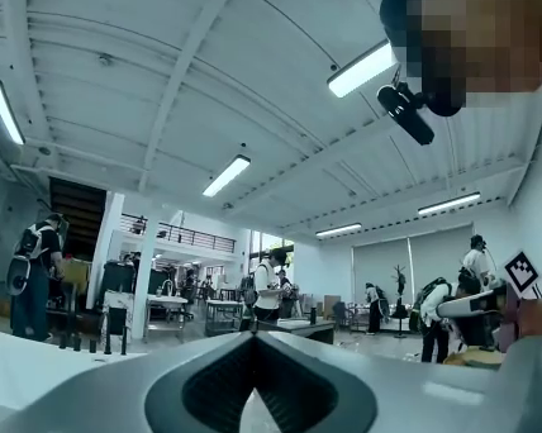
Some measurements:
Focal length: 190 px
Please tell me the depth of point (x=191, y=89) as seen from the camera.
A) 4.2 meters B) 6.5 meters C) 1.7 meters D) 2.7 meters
C) 1.7 meters
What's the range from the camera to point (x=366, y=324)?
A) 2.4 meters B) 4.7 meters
B) 4.7 meters
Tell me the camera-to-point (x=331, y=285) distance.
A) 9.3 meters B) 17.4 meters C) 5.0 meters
C) 5.0 meters
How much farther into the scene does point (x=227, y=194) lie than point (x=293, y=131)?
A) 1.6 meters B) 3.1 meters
A) 1.6 meters
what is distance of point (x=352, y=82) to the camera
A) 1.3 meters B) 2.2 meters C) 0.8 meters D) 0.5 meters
A) 1.3 meters
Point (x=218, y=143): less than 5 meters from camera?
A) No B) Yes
B) Yes
